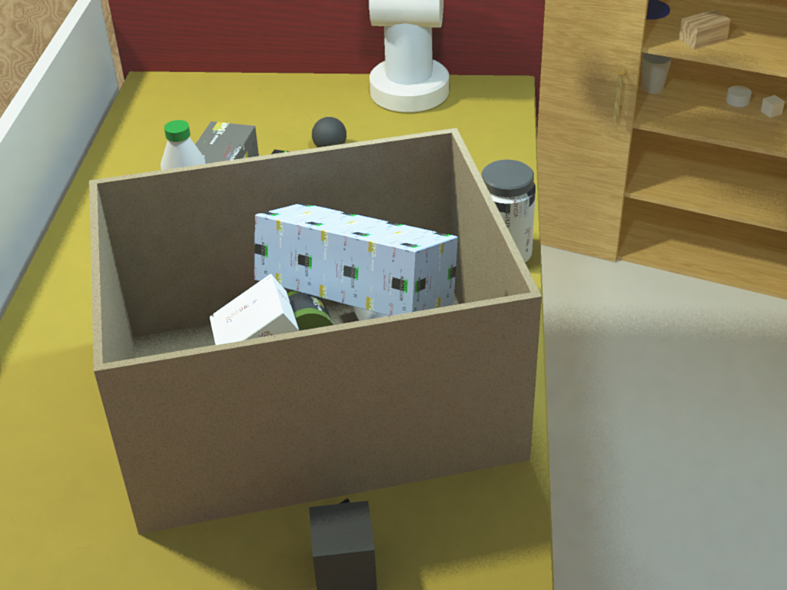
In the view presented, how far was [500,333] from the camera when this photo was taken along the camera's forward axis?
3.435 ft

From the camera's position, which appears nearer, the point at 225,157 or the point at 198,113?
the point at 225,157

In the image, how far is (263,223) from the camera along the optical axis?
1.14 metres

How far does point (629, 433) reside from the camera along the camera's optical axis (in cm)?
227.4

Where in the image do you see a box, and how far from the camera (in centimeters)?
(255, 314), 106.6 centimeters

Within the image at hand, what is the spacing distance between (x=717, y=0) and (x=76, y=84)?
4.826ft

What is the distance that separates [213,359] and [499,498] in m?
0.33

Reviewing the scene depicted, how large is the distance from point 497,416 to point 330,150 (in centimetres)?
34.4

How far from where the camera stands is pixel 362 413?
3.521 feet

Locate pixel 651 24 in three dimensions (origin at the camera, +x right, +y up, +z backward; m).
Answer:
(0.551, 0.577, -2.427)

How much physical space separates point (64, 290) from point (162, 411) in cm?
45.3

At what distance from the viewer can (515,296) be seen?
3.379ft

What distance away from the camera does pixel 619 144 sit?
2.50 meters

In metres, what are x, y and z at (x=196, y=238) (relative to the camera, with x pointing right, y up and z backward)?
(-0.219, 0.063, -1.263)

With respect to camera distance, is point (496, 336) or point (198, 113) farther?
point (198, 113)

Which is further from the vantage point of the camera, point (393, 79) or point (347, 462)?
point (393, 79)

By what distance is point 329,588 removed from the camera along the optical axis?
1.04 m

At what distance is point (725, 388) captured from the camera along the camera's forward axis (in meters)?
2.36
